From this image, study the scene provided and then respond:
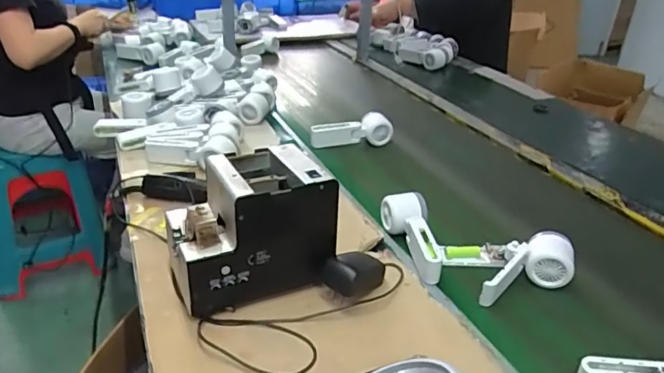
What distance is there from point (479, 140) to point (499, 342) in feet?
2.47

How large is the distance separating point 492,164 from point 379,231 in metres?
0.56

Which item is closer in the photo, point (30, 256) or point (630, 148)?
point (630, 148)

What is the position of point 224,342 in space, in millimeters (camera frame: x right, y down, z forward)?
(-124, 180, 590)

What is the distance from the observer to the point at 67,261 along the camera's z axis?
2.19 m

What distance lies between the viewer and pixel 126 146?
1108 millimetres

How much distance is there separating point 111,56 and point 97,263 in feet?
3.00

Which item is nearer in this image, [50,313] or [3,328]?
[3,328]

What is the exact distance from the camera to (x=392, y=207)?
2.695ft

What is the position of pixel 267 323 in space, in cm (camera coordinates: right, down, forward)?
(-7.7, 16.5, 61.6)

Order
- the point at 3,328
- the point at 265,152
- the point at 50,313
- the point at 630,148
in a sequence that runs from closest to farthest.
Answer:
the point at 265,152 → the point at 630,148 → the point at 3,328 → the point at 50,313

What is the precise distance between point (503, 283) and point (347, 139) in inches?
23.76

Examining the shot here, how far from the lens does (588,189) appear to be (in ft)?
3.39

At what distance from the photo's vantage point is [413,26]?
8.899 feet

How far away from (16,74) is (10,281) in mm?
817

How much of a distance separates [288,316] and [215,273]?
107 mm

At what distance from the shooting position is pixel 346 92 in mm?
1990

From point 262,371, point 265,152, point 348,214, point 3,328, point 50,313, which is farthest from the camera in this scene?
point 50,313

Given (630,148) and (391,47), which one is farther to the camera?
(391,47)

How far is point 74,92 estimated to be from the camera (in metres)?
2.25

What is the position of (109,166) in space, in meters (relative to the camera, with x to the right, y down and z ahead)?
(-0.962, -0.087, 2.219)

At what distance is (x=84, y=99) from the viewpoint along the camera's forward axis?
229.8 centimetres

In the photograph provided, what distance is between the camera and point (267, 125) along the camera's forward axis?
1.28 metres
